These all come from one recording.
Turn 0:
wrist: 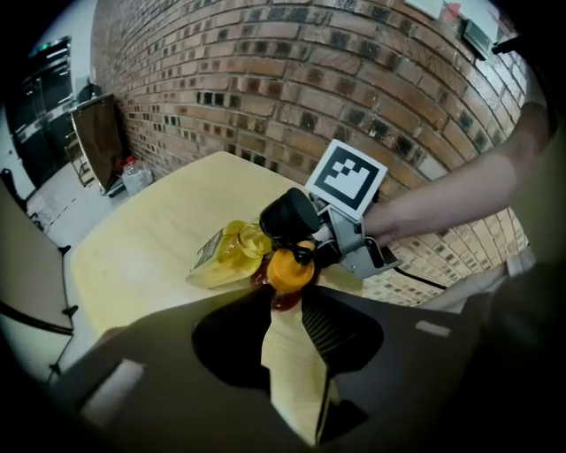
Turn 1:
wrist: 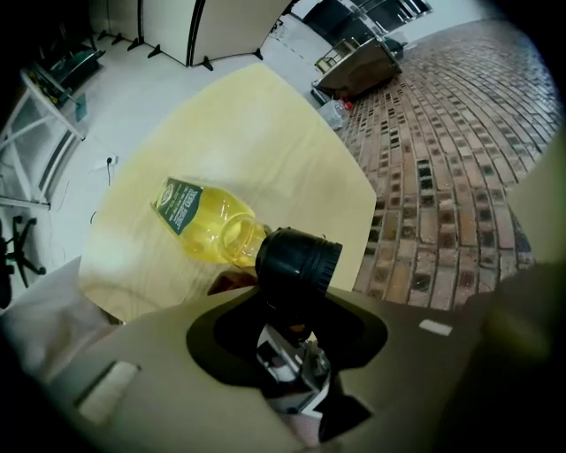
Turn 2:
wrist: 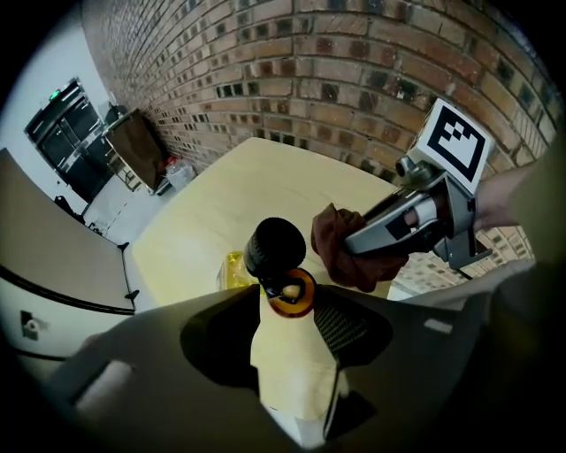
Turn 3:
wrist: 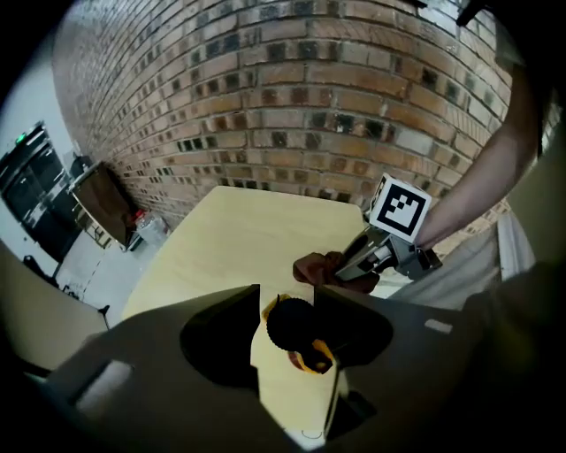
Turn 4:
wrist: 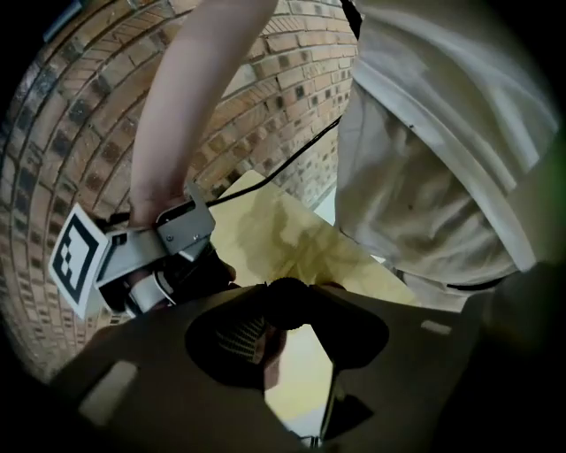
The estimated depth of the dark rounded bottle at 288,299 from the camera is 9 cm.
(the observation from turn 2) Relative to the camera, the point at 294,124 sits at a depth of 38 cm.
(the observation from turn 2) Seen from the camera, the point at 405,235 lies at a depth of 10 cm.
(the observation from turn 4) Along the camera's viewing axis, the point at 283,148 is 49 cm out.
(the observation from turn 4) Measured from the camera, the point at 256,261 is 31 cm away.
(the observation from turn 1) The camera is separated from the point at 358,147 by 74 cm.
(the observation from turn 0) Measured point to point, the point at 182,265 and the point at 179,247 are 4 cm apart.
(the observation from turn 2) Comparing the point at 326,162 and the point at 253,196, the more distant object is the point at 326,162.
